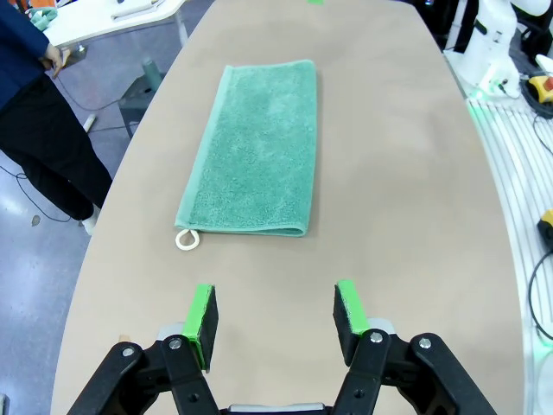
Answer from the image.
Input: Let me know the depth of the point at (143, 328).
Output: 0.336 metres
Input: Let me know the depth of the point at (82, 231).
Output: 1.462 metres
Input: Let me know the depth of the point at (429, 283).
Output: 0.338 metres
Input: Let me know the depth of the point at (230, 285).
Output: 0.357 metres
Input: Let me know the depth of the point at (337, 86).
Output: 0.521 metres
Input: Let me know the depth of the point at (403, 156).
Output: 0.432 metres
